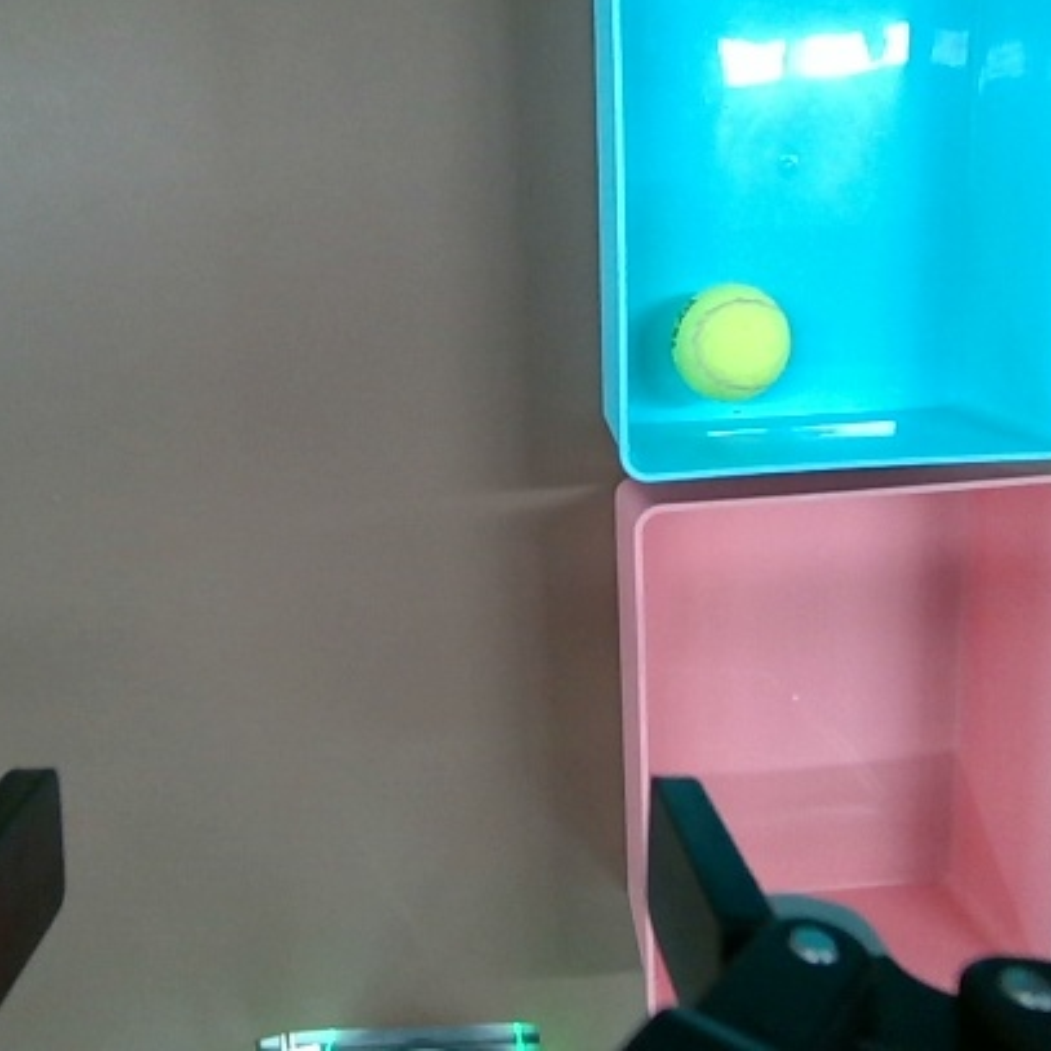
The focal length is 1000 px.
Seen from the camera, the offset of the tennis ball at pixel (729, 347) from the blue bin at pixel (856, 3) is 0.08 meters to the left, 0.20 meters down and 0.02 meters back.
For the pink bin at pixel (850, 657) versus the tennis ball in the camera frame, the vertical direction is down.
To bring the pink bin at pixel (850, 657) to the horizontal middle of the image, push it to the left.
